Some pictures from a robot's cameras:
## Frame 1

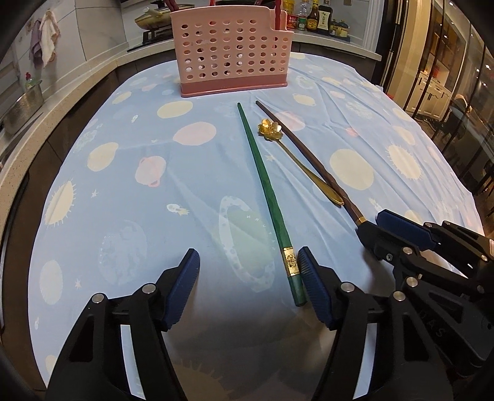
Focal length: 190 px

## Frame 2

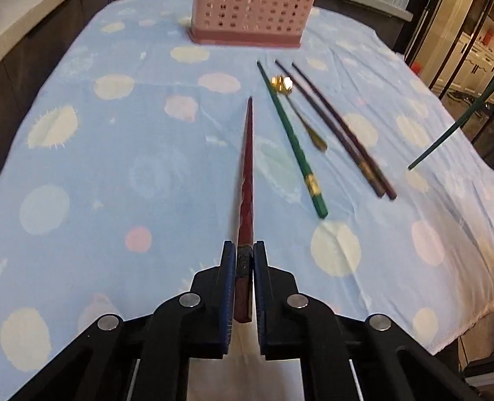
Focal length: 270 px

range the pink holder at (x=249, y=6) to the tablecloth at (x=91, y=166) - 30.1 centimeters.
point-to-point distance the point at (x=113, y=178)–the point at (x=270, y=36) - 32.3 centimeters.
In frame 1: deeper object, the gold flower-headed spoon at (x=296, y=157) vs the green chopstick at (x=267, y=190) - The gold flower-headed spoon.
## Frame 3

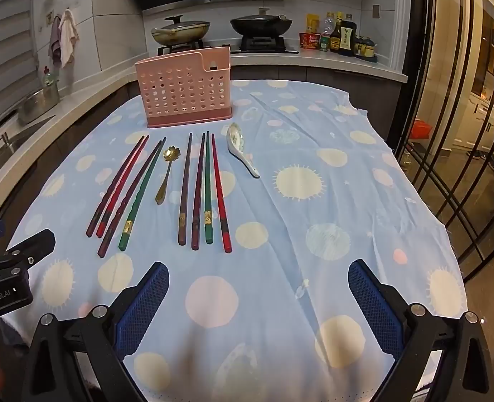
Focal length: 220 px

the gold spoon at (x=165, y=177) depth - 29.9 centimeters.
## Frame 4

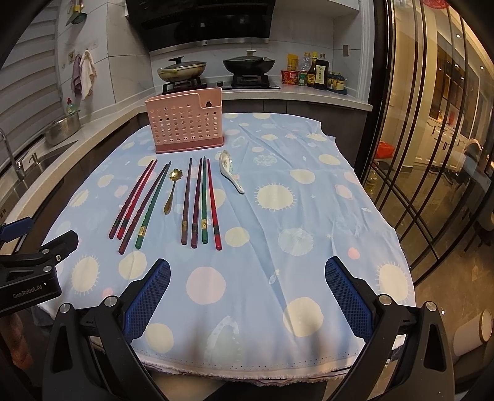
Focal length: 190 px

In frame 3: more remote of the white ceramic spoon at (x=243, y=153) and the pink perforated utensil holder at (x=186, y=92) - The pink perforated utensil holder.
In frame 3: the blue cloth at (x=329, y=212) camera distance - 24.2 centimeters.
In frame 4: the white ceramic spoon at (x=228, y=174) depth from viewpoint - 35.1 centimeters.
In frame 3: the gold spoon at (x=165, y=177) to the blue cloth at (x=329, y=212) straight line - 22.3 centimeters.
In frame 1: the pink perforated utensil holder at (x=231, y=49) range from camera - 21.0 centimeters.
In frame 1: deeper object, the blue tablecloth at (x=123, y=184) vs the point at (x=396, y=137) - The point at (x=396, y=137).
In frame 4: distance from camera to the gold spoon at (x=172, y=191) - 32.9 centimeters.
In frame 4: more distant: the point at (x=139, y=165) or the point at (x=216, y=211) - The point at (x=139, y=165).
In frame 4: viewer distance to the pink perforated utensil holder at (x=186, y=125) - 41.1 centimeters.
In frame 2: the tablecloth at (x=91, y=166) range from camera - 19.6 centimeters.
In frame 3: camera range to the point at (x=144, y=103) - 38.9 centimeters.
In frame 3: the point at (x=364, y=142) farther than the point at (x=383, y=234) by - 14.3 centimeters.
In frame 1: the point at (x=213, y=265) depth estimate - 11.8 centimeters.
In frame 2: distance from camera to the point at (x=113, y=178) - 19.4 centimeters.
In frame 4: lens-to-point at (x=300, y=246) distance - 24.2 centimeters.
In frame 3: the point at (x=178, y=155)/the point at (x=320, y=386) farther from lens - The point at (x=178, y=155).
